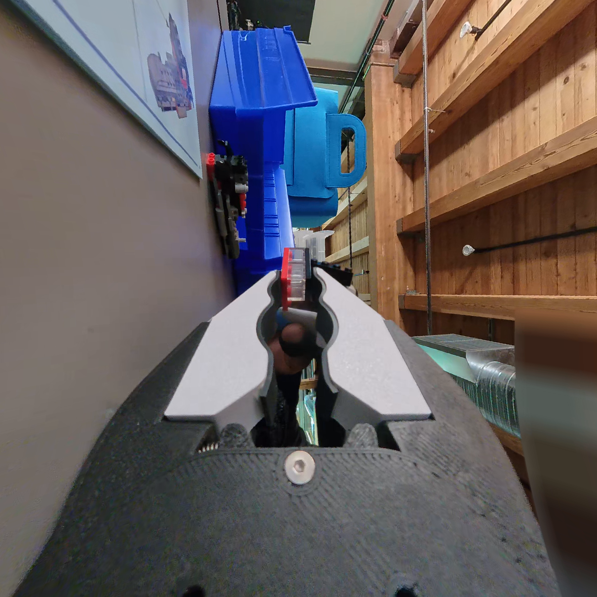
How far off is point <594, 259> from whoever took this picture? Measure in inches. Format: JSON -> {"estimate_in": 76.7}
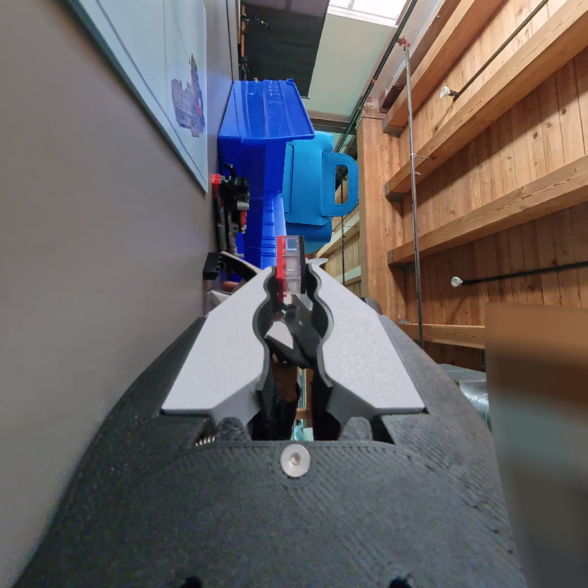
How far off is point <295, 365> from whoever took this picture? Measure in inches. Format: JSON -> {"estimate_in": 9.9}
